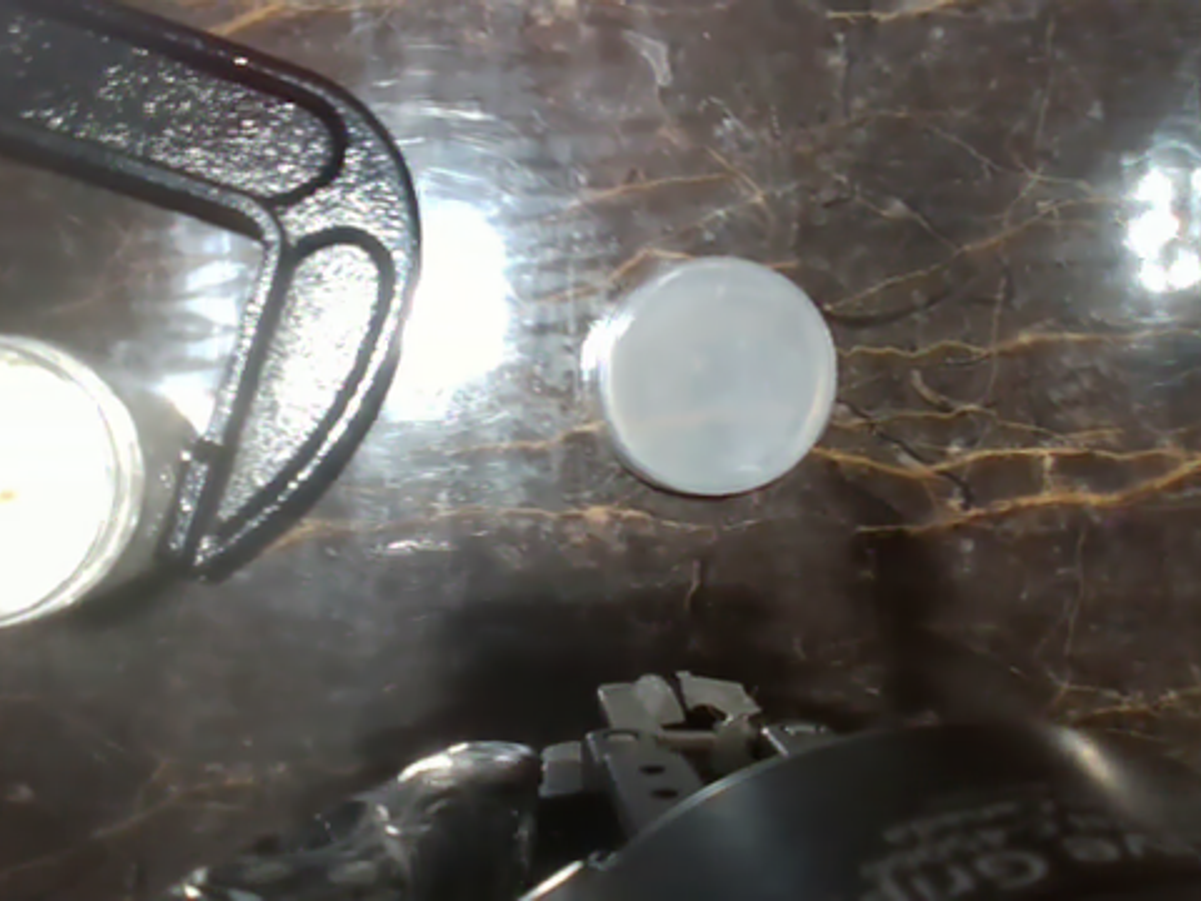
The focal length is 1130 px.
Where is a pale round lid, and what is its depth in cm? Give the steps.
Pixel: (711, 349)
Opposite edges: (604, 414), (832, 338)
Span in pixels = sqrt((832 - 604)^2 + (414 - 338)^2) = 240 px
True span ≈ 6.4 cm
Depth = focal length * true span / span in pixels = 1130 * 6.4 / 240 = 30.1 cm
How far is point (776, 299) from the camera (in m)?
0.304
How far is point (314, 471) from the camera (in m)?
0.302
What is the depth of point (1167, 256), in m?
0.324
